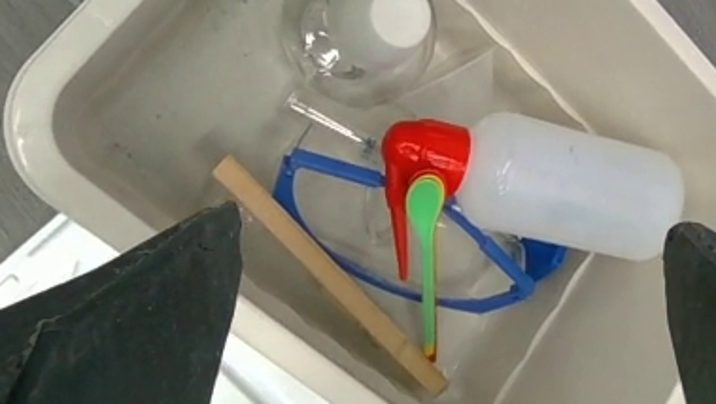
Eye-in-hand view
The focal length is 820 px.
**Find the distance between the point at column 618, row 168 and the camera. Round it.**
I'd estimate 39 centimeters.

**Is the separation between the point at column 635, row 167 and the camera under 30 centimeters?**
No

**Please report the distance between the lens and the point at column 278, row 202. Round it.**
I'd say 40 centimeters.

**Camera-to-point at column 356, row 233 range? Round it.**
Around 45 centimeters.

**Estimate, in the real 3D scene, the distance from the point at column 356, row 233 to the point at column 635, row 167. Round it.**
Approximately 15 centimeters.

